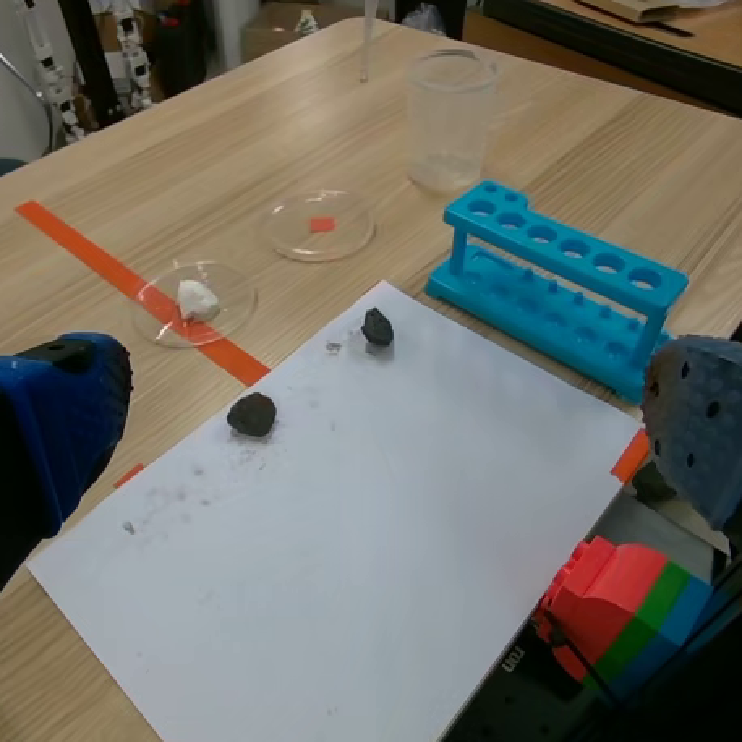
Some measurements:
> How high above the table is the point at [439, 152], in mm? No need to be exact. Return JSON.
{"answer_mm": 37}
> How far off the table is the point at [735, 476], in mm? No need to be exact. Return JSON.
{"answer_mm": 232}
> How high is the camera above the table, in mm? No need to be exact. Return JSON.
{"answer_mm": 311}
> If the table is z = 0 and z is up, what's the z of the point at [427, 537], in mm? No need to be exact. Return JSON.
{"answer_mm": 0}
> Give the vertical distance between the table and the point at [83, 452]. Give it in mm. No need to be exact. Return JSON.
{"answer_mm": 228}
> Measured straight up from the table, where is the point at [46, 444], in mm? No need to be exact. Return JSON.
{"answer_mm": 237}
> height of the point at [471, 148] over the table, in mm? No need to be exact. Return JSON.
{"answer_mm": 38}
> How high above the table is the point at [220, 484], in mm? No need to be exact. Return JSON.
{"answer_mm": 0}
